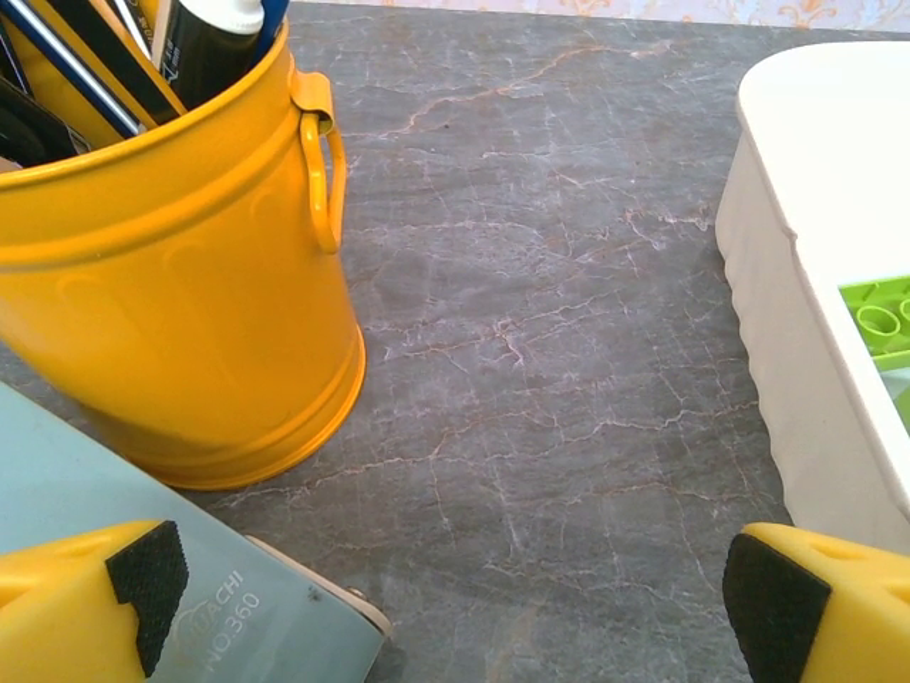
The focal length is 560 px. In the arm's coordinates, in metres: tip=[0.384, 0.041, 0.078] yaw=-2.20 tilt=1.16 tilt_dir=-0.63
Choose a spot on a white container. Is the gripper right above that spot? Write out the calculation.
White container: pixel (845, 110)
Where the gripper would land: (458, 644)
Error right in the picture ~ 0.152 m
Error up in the picture ~ 0.173 m
Picture right, in the arm's axes = (cos(yaw), sin(yaw)) = (cos(-2.20), sin(-2.20)) = (-0.589, -0.808)
Picture up, in the arm's axes = (-sin(yaw), cos(yaw)) = (0.808, -0.589)
Move = error right * picture right + error up * picture up = 0.152 * (-0.589, -0.808) + 0.173 * (0.808, -0.589) = (0.050, -0.225) m
New position = tip + move = (0.384, 0.041) + (0.050, -0.225) = (0.434, -0.184) m
Distance to move = sqrt(0.050**2 + (-0.225)**2) = 0.230 m
Lined up (within 0.02 m)? 0.230 >= 0.02, so no
